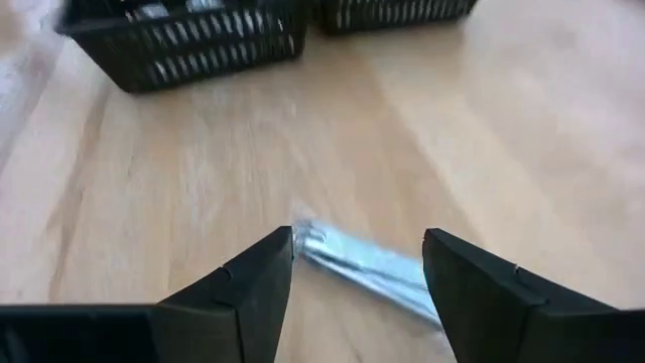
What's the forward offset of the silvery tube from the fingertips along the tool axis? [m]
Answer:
0.020
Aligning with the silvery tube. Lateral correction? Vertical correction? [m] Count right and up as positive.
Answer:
(0.009, -0.027)
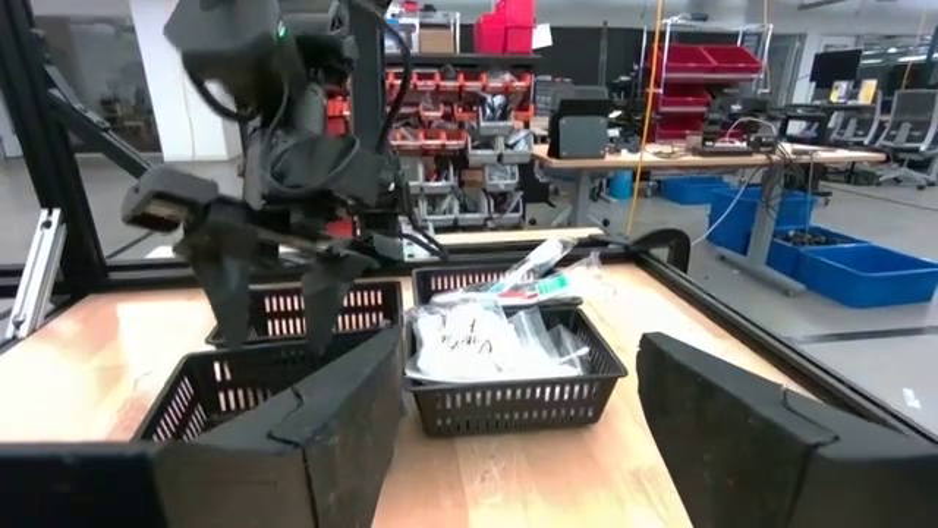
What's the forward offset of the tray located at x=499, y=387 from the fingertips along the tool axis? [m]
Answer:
0.176
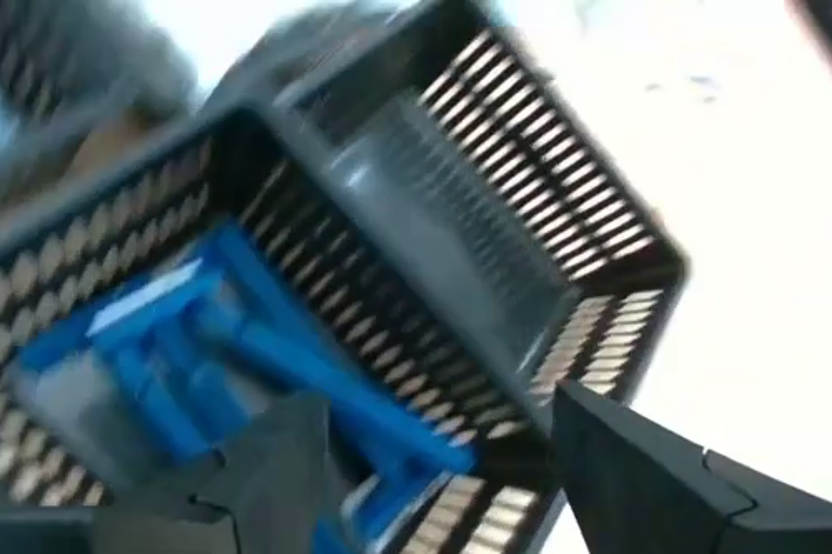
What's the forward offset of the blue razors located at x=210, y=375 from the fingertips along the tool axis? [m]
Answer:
0.046
